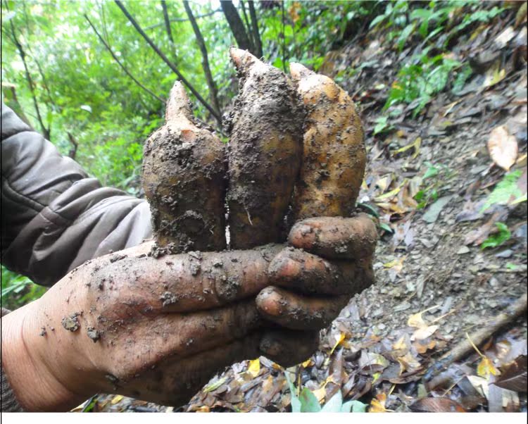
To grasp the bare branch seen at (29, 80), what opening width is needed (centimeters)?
1.8 centimeters

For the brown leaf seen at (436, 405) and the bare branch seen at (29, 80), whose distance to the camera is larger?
The bare branch

